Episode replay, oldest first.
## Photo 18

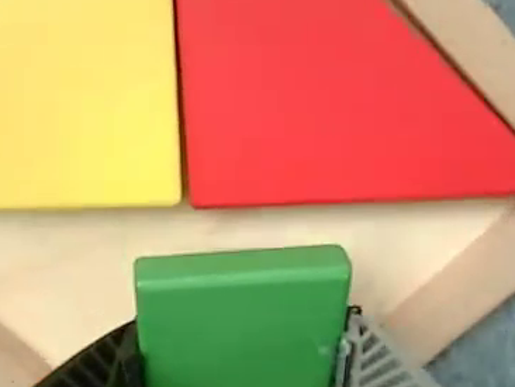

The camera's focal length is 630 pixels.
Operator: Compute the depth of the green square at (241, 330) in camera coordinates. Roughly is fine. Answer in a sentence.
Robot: The camera sees the green square at (241, 330) at a depth of 0.11 metres.
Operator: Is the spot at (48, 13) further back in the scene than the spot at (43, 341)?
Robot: No.
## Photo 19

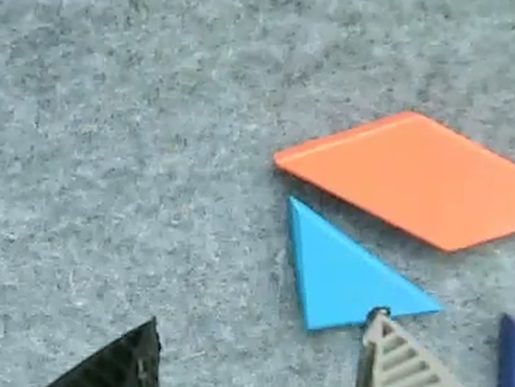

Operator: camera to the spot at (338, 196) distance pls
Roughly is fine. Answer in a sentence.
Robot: The camera's distance to the spot at (338, 196) comes out to 0.16 metres.
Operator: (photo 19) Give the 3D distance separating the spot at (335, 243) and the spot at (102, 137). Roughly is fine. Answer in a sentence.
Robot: The distance from the spot at (335, 243) to the spot at (102, 137) is 0.06 metres.
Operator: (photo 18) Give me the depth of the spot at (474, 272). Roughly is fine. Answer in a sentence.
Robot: The estimated depth of the spot at (474, 272) from the camera is 0.13 metres.
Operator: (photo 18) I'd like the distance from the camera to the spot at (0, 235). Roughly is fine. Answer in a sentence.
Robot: The camera's distance to the spot at (0, 235) comes out to 0.13 metres.
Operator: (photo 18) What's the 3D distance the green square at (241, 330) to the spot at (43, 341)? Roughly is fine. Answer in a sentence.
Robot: The straight-line distance between the green square at (241, 330) and the spot at (43, 341) is 0.05 metres.
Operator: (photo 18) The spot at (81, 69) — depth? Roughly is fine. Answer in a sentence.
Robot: From where the picture was taken, the spot at (81, 69) is about 0.11 metres away.
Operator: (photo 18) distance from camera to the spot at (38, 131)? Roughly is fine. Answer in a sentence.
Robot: The picture puts the spot at (38, 131) at a depth of 0.12 metres.
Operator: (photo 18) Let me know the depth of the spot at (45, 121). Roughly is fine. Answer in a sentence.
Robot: The range from the camera to the spot at (45, 121) is 0.12 metres.
